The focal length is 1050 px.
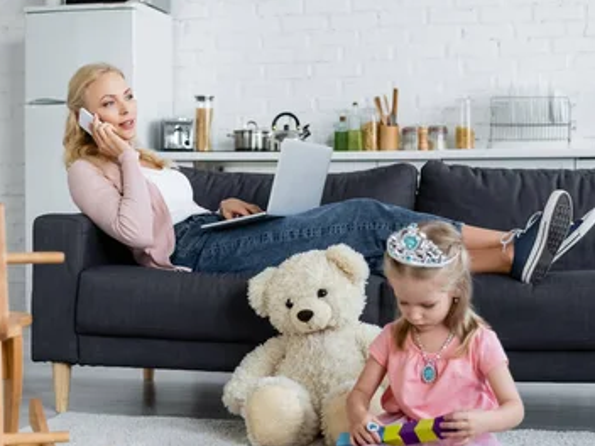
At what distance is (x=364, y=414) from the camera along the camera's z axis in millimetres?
2007

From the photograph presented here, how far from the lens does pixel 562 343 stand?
102 inches

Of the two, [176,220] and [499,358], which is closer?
[499,358]

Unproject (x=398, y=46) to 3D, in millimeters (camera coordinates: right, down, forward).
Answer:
(508, -891, 5310)

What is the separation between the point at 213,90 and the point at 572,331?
332 centimetres

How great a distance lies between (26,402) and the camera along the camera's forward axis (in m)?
3.09

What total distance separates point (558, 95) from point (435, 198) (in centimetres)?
197

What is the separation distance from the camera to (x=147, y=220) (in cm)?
292

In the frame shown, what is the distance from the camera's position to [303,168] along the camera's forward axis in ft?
9.71

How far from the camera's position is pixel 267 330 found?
2.71 metres

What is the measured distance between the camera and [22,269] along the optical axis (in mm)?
5665

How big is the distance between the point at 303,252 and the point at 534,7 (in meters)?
2.90

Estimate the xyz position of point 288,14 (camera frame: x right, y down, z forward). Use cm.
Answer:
(-5, -108, 544)

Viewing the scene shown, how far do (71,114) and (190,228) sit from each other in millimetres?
473

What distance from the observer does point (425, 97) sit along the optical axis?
528cm

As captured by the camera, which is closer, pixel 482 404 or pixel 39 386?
pixel 482 404

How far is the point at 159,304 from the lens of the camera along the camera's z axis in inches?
110

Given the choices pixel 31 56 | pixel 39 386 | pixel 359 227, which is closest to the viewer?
pixel 359 227

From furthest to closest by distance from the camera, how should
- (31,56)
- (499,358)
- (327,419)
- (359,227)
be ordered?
(31,56), (359,227), (327,419), (499,358)

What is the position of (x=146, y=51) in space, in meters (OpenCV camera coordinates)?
(-0.75, -0.85, 5.23)

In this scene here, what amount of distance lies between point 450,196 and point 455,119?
2016 millimetres

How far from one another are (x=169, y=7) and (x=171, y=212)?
2654 mm
